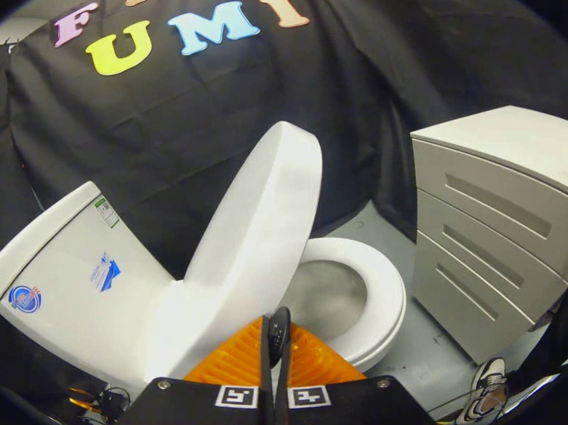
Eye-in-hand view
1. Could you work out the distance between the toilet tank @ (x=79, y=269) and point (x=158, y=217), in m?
Between the toilet tank @ (x=79, y=269) and point (x=158, y=217), the distance is 0.790 m.
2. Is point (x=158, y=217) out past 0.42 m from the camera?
Yes.
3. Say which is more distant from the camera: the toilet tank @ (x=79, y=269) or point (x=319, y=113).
Of the toilet tank @ (x=79, y=269) and point (x=319, y=113), the one sitting further away is point (x=319, y=113).
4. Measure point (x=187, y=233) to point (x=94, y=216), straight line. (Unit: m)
Going straight from point (x=187, y=233) to point (x=94, y=216) covers 0.742 m.
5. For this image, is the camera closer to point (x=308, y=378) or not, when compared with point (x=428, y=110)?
Yes.
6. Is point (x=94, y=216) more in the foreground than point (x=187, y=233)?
Yes.
